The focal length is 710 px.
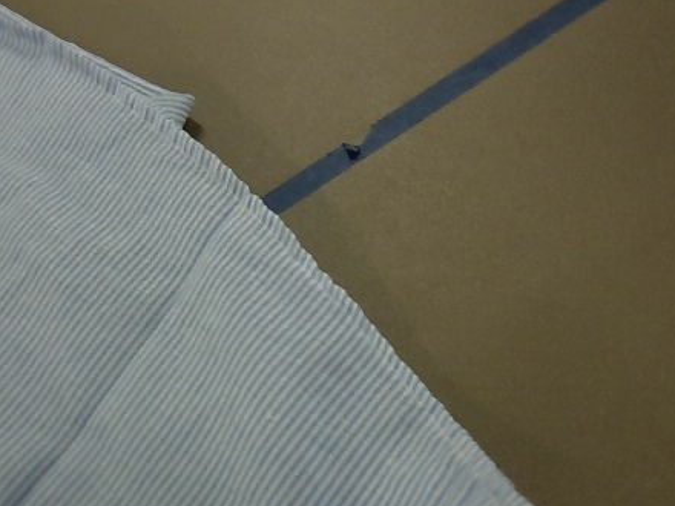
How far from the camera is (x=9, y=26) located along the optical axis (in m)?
0.265

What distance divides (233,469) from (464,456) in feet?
0.199

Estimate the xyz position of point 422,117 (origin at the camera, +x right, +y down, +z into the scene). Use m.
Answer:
(0.029, -0.047, 0.250)

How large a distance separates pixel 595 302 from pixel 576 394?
0.028 meters

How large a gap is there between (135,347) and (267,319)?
0.042 meters

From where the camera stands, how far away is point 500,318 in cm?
21.0

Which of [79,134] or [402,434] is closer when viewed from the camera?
[402,434]

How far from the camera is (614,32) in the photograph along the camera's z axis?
251mm

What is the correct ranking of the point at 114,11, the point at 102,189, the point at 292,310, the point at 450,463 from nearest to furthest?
the point at 450,463
the point at 292,310
the point at 102,189
the point at 114,11

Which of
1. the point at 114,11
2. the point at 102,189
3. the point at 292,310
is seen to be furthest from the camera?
the point at 114,11

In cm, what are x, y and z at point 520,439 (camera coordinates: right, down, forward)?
(4.9, 5.0, 19.2)

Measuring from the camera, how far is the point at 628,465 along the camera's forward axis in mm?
185

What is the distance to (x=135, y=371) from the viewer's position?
0.205 meters

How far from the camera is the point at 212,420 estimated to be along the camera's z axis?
0.194 m

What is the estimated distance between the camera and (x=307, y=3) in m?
0.288

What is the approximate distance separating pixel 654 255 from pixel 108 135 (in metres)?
0.180

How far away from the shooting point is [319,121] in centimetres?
25.8

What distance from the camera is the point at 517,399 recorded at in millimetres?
198

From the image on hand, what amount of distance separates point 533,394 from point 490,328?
22mm

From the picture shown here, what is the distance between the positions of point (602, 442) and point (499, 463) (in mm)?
27

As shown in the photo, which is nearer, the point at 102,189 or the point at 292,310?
the point at 292,310

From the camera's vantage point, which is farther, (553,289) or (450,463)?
(553,289)

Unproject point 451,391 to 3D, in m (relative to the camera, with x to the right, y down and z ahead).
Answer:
(0.032, 0.039, 0.201)
